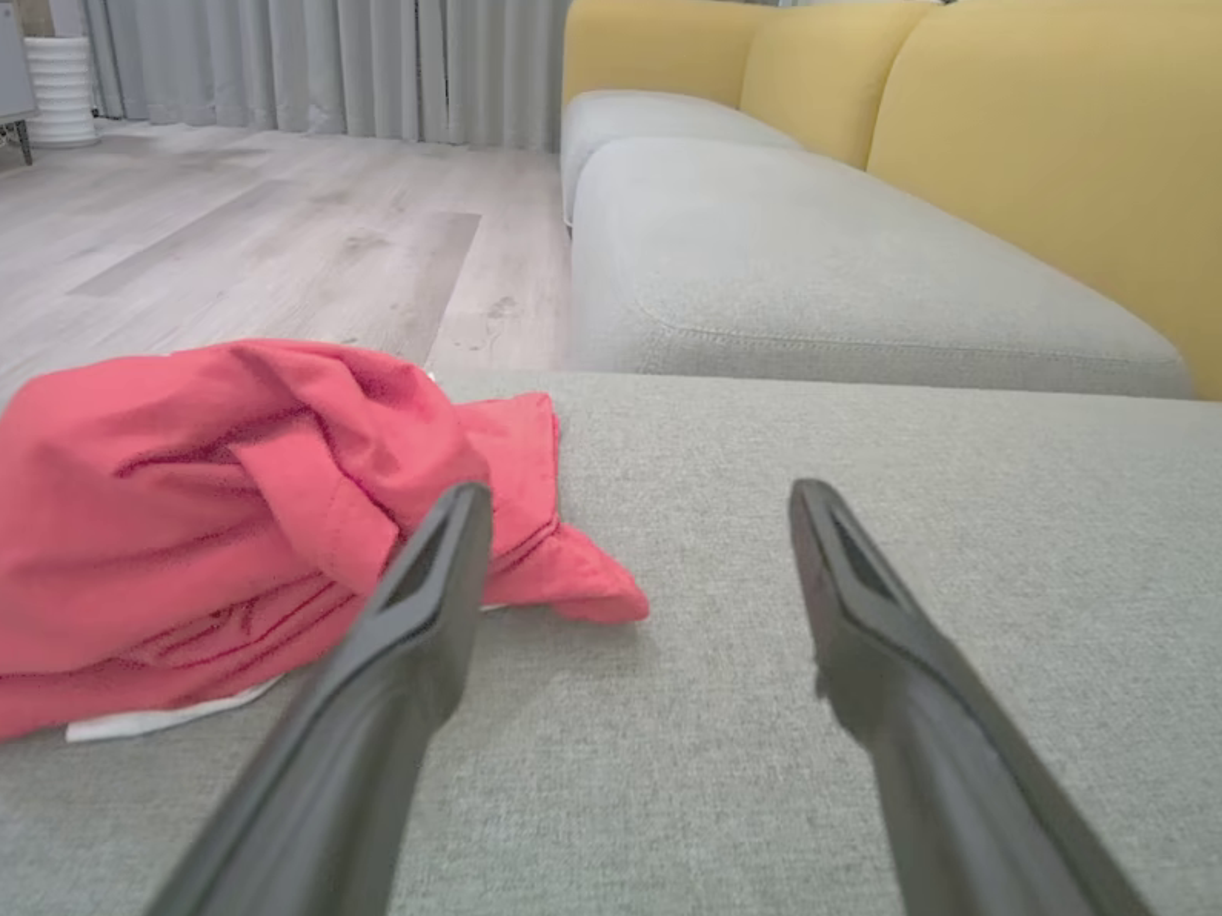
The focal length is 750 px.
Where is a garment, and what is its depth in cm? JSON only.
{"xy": [220, 521], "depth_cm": 18.2}
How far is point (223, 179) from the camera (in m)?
2.39
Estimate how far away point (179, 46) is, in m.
3.14
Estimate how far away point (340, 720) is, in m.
0.07
